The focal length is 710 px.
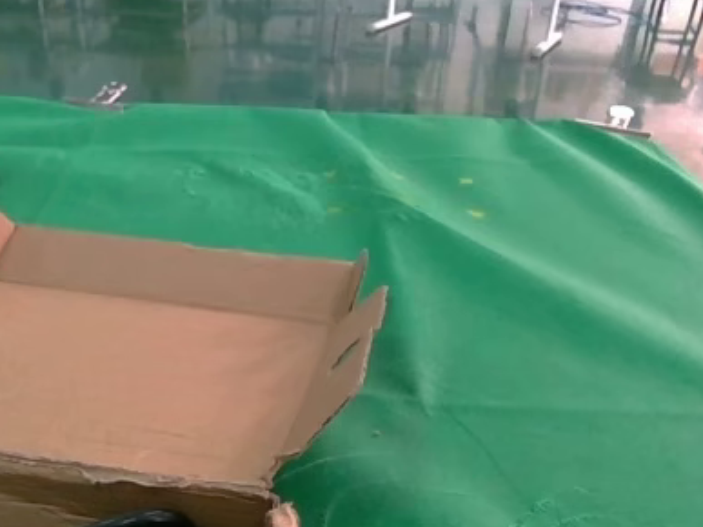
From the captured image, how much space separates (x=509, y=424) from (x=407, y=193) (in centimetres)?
25.0

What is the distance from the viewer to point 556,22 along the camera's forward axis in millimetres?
3673

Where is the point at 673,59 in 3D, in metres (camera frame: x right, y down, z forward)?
(1.401, -0.898, 3.292)

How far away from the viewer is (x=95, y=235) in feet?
1.47

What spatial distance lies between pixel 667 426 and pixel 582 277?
0.433 ft

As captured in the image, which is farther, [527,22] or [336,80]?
[527,22]

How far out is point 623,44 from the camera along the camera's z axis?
3.42 m

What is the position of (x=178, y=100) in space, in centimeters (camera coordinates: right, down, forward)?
(-66.8, -62.9, 270.2)

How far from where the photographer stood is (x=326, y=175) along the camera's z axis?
58.1 centimetres

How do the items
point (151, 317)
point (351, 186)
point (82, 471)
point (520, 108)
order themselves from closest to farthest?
point (82, 471) < point (151, 317) < point (351, 186) < point (520, 108)

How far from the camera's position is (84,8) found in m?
3.72

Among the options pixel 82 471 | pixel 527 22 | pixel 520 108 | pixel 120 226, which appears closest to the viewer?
pixel 82 471

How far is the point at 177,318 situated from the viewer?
40.1 cm

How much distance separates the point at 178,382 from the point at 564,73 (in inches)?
118.00

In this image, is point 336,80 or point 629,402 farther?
point 336,80

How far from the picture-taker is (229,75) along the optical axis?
2930mm

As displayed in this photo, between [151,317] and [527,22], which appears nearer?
[151,317]

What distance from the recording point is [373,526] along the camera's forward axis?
0.966 feet

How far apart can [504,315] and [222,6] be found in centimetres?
372.5

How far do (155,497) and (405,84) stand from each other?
9.101ft

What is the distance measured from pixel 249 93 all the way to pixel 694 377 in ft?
8.34

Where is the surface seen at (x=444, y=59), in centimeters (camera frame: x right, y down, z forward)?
(39.2, -88.5, 315.4)

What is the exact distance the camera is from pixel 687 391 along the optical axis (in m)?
0.38
